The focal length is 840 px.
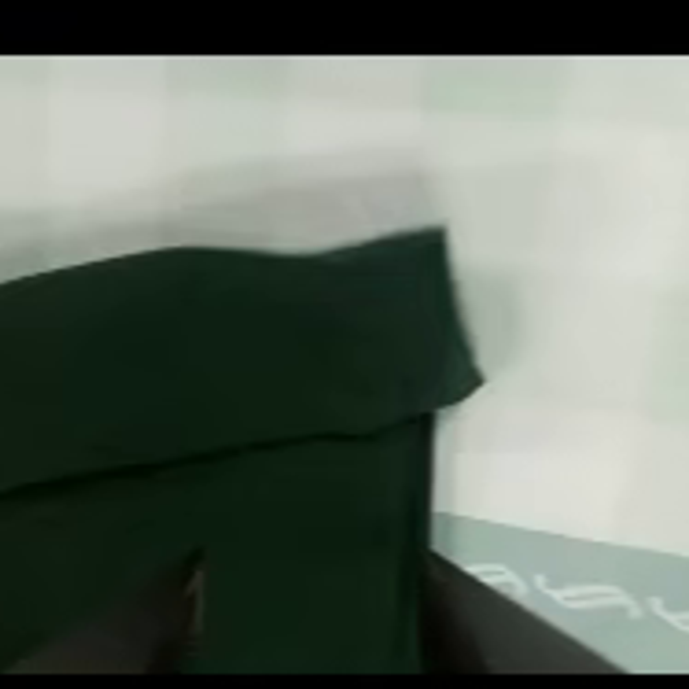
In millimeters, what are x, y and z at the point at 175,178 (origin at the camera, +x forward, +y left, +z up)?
(276, 55, 54)

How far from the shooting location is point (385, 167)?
0.859 ft

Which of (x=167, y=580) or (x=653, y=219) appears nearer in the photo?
(x=167, y=580)

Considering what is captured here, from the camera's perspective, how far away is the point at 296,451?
0.266 meters

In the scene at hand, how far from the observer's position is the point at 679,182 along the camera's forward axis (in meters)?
0.246

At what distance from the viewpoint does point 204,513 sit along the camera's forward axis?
266 mm

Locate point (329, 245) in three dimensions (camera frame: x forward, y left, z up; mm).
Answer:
(270, 5, 31)

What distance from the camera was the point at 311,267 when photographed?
268 millimetres

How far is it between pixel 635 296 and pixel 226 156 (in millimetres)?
132

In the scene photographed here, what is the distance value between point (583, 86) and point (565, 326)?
0.221ft

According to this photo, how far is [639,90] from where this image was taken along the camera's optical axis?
0.796 ft

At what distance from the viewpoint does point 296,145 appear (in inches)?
10.49

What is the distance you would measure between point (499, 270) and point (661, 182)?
0.164ft

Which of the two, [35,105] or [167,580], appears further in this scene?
[35,105]

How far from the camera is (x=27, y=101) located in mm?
281

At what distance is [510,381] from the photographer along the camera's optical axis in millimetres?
265

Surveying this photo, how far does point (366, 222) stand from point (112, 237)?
87 millimetres

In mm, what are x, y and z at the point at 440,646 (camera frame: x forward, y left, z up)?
(171, -20, -62)

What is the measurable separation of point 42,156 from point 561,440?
193 mm

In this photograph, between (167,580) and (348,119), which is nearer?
(167,580)

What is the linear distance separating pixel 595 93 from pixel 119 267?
151mm
